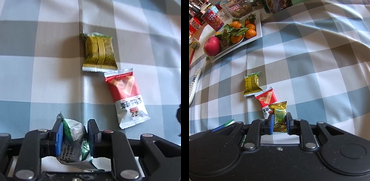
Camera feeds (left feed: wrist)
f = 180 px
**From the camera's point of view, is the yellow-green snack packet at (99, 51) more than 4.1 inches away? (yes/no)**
Yes.

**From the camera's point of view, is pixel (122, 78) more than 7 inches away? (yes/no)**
Yes.

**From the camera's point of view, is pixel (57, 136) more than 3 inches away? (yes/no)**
Yes.

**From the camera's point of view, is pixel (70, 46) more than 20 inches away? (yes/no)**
No.

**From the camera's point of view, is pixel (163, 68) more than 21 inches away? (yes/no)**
No.

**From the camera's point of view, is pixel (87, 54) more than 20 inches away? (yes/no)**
No.

